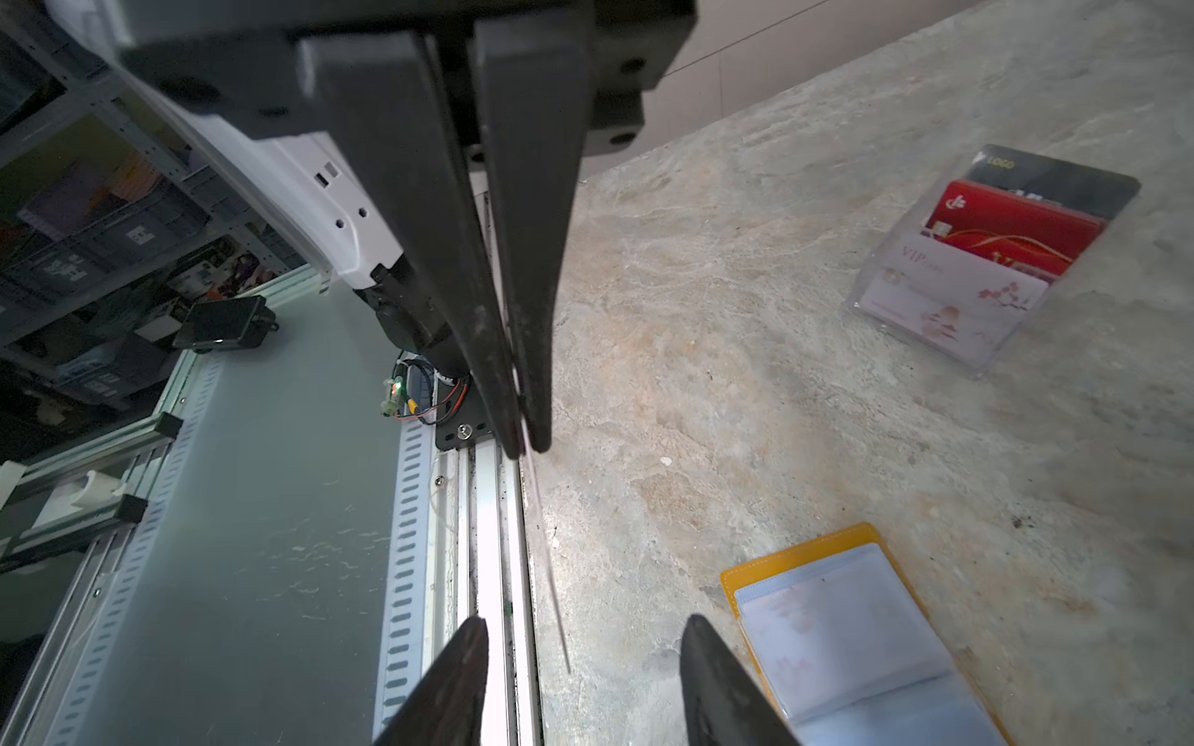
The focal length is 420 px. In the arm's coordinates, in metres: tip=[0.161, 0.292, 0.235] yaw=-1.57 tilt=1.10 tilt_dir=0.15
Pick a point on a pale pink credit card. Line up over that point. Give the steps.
Pale pink credit card: at (959, 299)
Where the gripper would land: (673, 688)
Offset right in the image ≈ 0.238 m
Offset up in the image ≈ 0.213 m
Image right, in the arm's axes = (cos(yaw), sin(yaw)) = (cos(-1.57), sin(-1.57)) = (0.001, -1.000)
Image up, in the arm's axes = (-sin(yaw), cos(yaw)) = (1.000, 0.001)
Move = offset right · image right + offset up · image up = 0.238 · (0.001, -1.000) + 0.213 · (1.000, 0.001) = (0.213, -0.238) m
Target = tip + move = (0.161, 0.292) + (0.213, -0.238) = (0.374, 0.054) m
Length of the move = √(0.213² + (-0.238)²) = 0.319 m
Lined up before moving (within 0.02 m)? 0.319 ≥ 0.02, so no
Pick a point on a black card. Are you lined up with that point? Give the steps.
Black card: at (1046, 172)
Where the gripper would land: (673, 688)
Offset right in the image ≈ 0.299 m
Offset up in the image ≈ 0.269 m
Image right, in the arm's axes = (cos(yaw), sin(yaw)) = (cos(-1.57), sin(-1.57)) = (0.001, -1.000)
Image up, in the arm's axes = (-sin(yaw), cos(yaw)) = (1.000, 0.001)
Move = offset right · image right + offset up · image up = 0.299 · (0.001, -1.000) + 0.269 · (1.000, 0.001) = (0.269, -0.299) m
Target = tip + move = (0.161, 0.292) + (0.269, -0.299) = (0.430, -0.007) m
Length of the move = √(0.269² + (-0.299)²) = 0.402 m
Lined up (within 0.02 m)? 0.402 ≥ 0.02, so no
